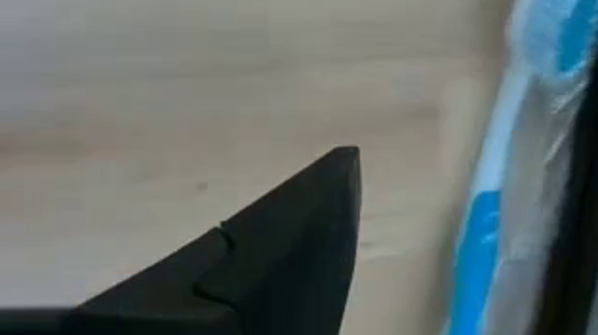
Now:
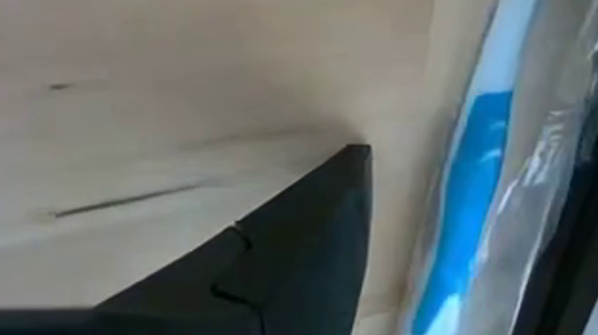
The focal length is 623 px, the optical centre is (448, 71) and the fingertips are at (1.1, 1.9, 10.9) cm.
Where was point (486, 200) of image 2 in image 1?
[487, 274]
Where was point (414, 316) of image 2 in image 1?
out of view
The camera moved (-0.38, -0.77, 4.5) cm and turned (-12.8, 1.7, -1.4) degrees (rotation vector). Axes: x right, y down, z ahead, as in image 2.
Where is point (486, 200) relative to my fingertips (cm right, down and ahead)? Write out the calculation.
Match in image 1: (487, 274)
Lens distortion: small
With the camera's turn undone = (487, 274) rotated by (12.8, -1.7, 1.4) degrees = (464, 129)
Disparity in y = 129 - 200 = -71 px
Pixels from centre = 129 - 71 = 58 px
Depth = (focal length × move down - pixels from centre × move ahead) / disparity = (623 × (-0.77) - 58 × 4.5) / (-71) = (-479.71 - 261) / (-71) = -740.71 / (-71) = 10.4 cm
Right of the camera = (x - centre x) × depth / focal length = (486 - 448) × 10.4 / 623 = 0.6 cm
Down from the camera = (y - centre y) × depth / focal length = (200 - 71) × 10.4 / 623 = 2.2 cm
Offset = (right, down, depth) - fingertips = (0.6, 2.2, 10.4) - (1.1, 1.9, 10.9) = (-0.5, 0.3, -0.5) cm
Is that point where the fingertips would close? yes
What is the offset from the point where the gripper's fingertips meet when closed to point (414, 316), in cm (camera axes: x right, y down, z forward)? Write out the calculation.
Match in image 1: out of view, so can't triangulate
Depth by eye ≈ 13.1 cm
Right of the camera = (x - centre x) × depth / focal length = (414 - 448) × 13.1 / 623 = -0.7 cm
Down from the camera = (y - centre y) × depth / focal length = (316 - 71) × 13.1 / 623 = 5.2 cm
Offset = (right, down, depth) - fingertips = (-0.7, 5.2, 13.1) - (1.1, 1.9, 10.9) = (-1.8, 3.3, 2.2) cm
Is that point where the fingertips would close? no
